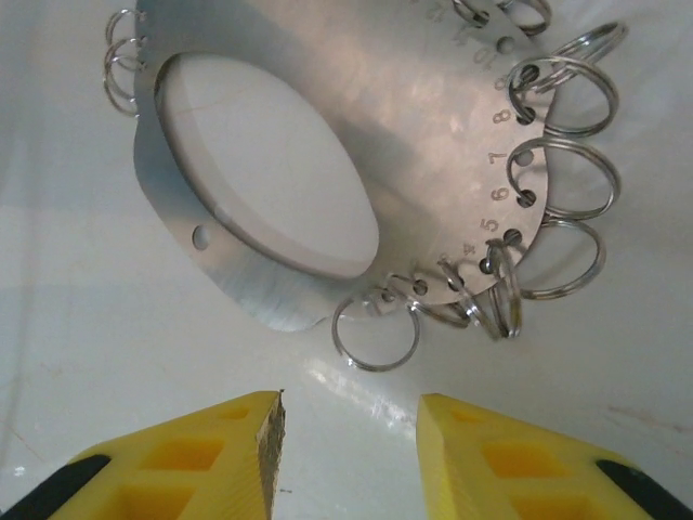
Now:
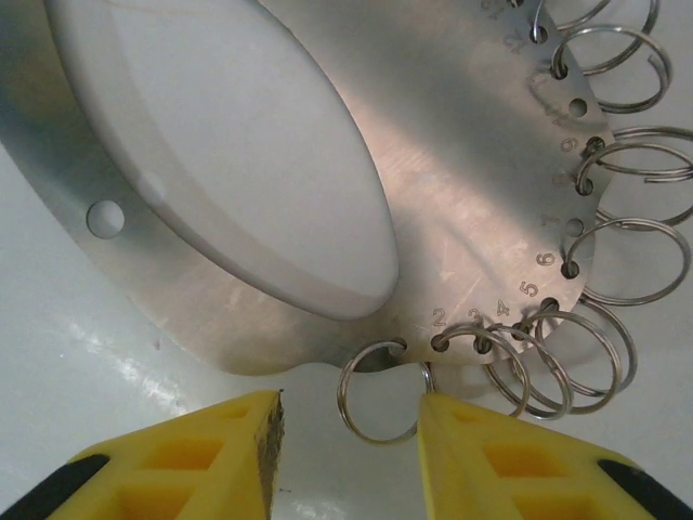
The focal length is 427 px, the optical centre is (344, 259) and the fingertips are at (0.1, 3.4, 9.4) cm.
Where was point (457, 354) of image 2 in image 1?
[436, 295]
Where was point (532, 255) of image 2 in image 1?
[486, 193]
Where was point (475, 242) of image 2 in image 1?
[433, 195]
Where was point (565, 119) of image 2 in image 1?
[494, 60]
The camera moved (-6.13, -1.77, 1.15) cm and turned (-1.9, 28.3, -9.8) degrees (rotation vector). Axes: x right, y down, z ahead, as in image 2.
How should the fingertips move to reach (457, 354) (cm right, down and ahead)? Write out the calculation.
Match in image 1: (436, 295)
Lens distortion: small
Without the rotation = (436, 295) rotated by (1.9, -28.3, 9.8) degrees = (215, 278)
Disparity in x = 215 − 457 = -242 px
Pixels from centre = 215 − 344 = -129 px
Depth = (focal length × move right − pixels from centre × move ahead) / disparity = (427 × (-6.13) − (-129) × 1.15) / (-242) = (-2617.51 − (-148.35)) / (-242) = -2469.16 / (-242) = 10.2 cm
Right of the camera = (x − centre x) × depth / focal length = (457 − 344) × 10.2 / 427 = 2.7 cm
Down from the camera = (y − centre y) × depth / focal length = (354 − 259) × 10.2 / 427 = 2.3 cm
From the fingertips = (right, down, depth) − fingertips = (2.7, 2.3, 10.2) − (0.1, 3.4, 9.4) = (2.6, -1.1, 0.8) cm
Would the fingertips close on that exact spot? maybe
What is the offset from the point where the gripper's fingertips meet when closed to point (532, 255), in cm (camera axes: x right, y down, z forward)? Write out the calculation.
Match in image 1: (486, 193)
Lens distortion: small
Without the rotation = (486, 193) rotated by (1.9, -28.3, 9.8) degrees = (281, 188)
Disparity in x = 281 − 532 = -251 px
Pixels from centre = 281 − 344 = -63 px
Depth = (focal length × move right − pixels from centre × move ahead) / disparity = (427 × (-6.13) − (-63) × 1.15) / (-251) = (-2617.51 − (-72.45)) / (-251) = -2545.06 / (-251) = 10.1 cm
Right of the camera = (x − centre x) × depth / focal length = (532 − 344) × 10.1 / 427 = 4.4 cm
Down from the camera = (y − centre y) × depth / focal length = (255 − 259) × 10.1 / 427 = -0.1 cm
From the fingertips = (right, down, depth) − fingertips = (4.4, -0.1, 10.1) − (0.1, 3.4, 9.4) = (4.3, -3.5, 0.7) cm
Would the fingertips close on that exact spot? no
